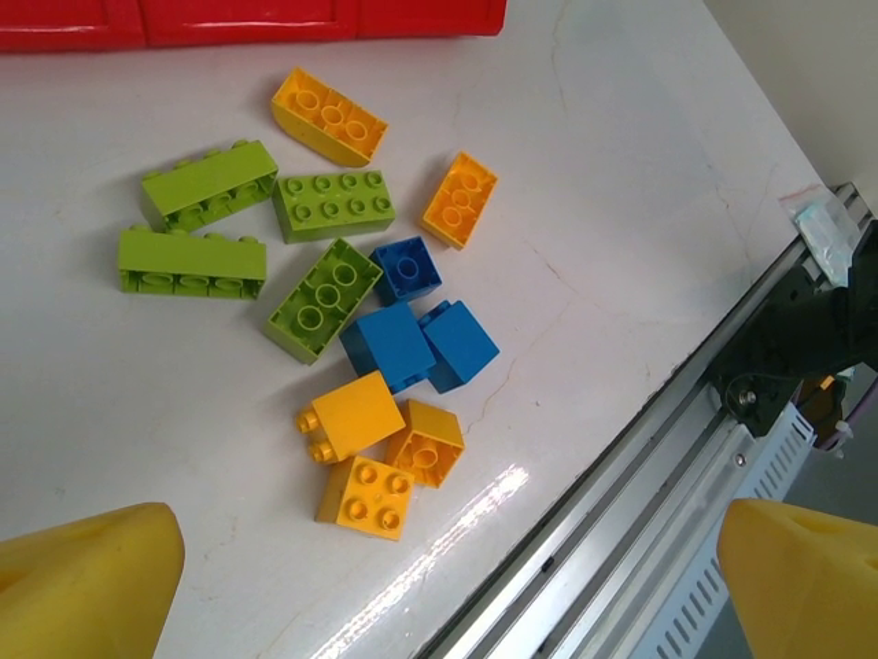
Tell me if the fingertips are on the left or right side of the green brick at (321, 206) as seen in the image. Right.
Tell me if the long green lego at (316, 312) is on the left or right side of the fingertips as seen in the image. Left.
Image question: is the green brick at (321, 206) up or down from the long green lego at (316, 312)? Up.
